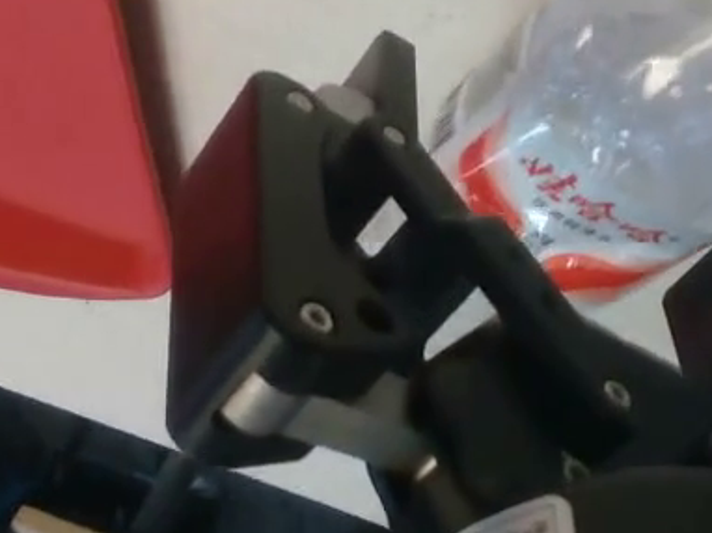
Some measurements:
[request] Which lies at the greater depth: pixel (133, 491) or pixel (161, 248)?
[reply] pixel (133, 491)
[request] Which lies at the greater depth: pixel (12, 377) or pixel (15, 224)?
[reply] pixel (12, 377)
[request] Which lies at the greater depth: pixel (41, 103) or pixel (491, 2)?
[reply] pixel (41, 103)
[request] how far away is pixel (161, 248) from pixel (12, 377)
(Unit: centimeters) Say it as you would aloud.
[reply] twenty-seven centimetres
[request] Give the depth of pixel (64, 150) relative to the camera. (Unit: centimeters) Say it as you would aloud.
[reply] forty-three centimetres
